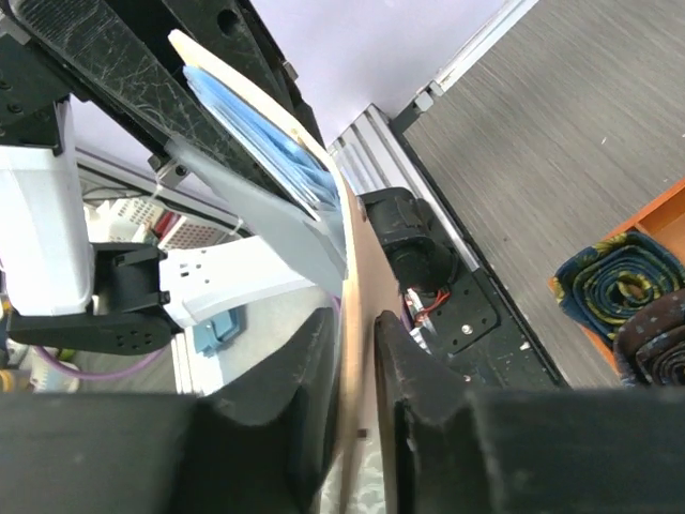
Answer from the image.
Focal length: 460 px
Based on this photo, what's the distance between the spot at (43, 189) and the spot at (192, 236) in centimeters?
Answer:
49.7
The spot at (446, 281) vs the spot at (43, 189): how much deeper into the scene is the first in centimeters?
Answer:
22.2
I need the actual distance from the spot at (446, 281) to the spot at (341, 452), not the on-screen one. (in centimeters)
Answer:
42.3
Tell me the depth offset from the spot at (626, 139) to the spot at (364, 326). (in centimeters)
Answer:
-32.5
